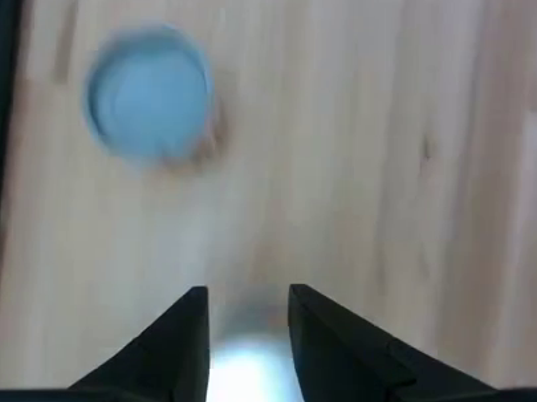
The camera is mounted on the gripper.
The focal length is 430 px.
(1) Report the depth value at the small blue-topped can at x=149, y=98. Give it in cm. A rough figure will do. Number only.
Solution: 21
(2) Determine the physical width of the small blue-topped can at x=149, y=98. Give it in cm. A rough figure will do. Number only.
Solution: 6
